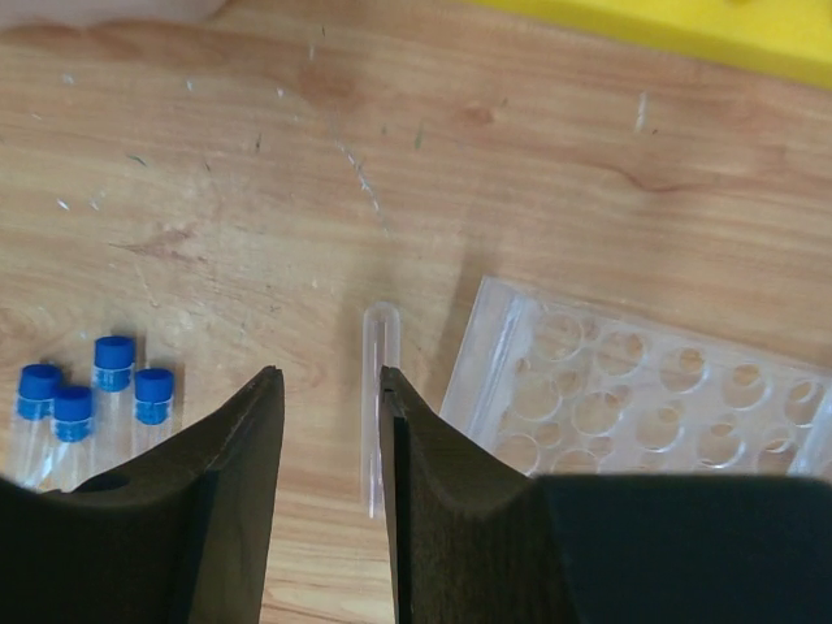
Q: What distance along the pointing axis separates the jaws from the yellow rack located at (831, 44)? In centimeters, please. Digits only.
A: 7.8
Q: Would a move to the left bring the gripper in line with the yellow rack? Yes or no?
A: No
